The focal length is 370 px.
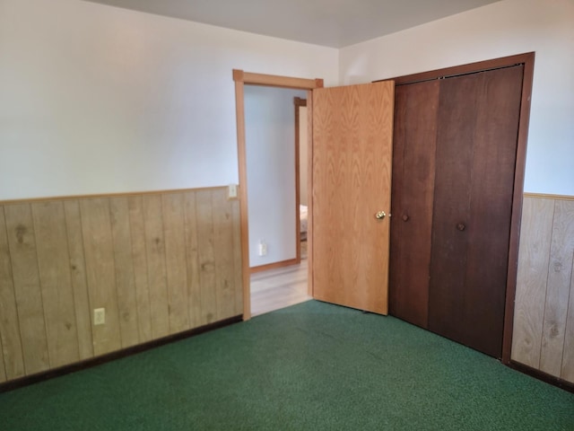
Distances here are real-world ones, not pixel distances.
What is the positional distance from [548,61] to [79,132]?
2907 mm

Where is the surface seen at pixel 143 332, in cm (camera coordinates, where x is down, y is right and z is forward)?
(87, -106, 277)

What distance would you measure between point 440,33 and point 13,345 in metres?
3.57

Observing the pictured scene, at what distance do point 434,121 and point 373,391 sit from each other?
195 centimetres

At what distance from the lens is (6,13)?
2.11 metres

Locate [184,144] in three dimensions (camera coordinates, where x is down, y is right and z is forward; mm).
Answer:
(-536, -772, 2799)

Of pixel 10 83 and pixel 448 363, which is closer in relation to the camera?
pixel 10 83

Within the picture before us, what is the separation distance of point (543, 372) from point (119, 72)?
11.1 feet

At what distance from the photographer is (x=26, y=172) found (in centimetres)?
225

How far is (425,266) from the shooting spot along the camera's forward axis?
3.01 m

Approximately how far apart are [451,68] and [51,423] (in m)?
3.36

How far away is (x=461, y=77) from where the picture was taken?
262 cm

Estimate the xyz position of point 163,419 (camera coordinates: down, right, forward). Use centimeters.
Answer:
(113, -68, 205)

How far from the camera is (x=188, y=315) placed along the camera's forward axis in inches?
117

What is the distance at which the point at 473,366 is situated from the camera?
99.6 inches

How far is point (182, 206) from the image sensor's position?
283cm

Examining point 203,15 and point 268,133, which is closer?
point 203,15

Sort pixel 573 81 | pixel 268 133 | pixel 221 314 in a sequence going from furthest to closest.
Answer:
pixel 268 133 → pixel 221 314 → pixel 573 81

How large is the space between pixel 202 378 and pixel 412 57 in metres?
2.82

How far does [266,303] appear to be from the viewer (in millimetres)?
3625

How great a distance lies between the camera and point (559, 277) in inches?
89.0

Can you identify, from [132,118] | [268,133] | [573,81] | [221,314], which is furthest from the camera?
[268,133]

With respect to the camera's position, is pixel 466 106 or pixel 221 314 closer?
pixel 466 106
